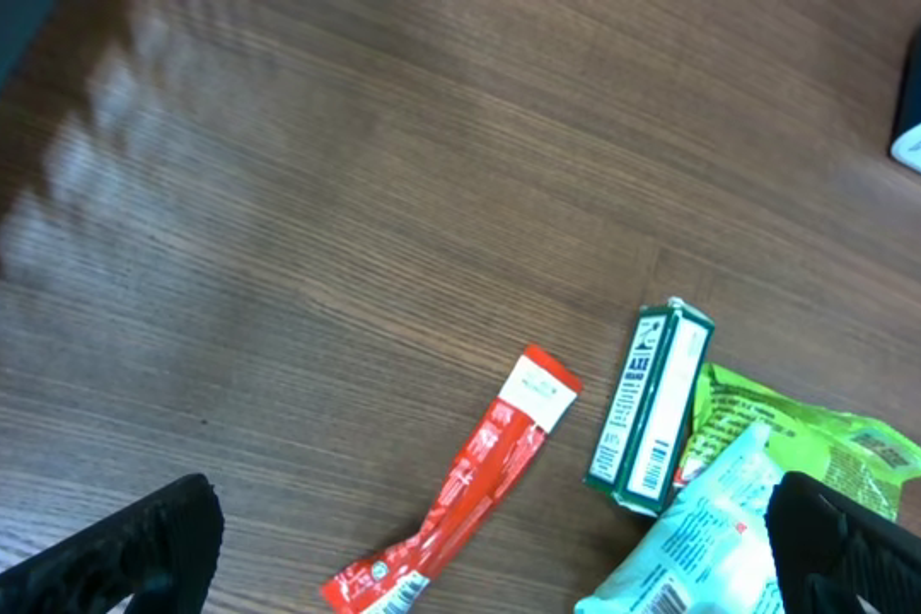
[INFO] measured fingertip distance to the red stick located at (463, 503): 0.160 m.
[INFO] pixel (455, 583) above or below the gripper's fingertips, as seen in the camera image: Below.
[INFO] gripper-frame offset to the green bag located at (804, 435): Right 0.152 m; down 0.104 m; forward 0.147 m.
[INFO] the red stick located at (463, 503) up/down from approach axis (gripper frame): Down 0.113 m.
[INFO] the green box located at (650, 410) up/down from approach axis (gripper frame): Down 0.081 m.
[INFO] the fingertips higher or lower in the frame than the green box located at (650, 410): Lower.
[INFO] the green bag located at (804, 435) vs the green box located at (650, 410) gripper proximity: The green box.
